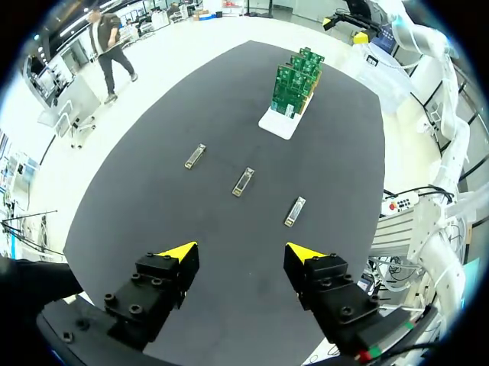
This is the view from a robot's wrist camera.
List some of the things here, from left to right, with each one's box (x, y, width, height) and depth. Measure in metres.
- white plastic stand: [258, 93, 56, 47], 0.351 m
- green circuit board: [300, 47, 25, 18], 0.269 m

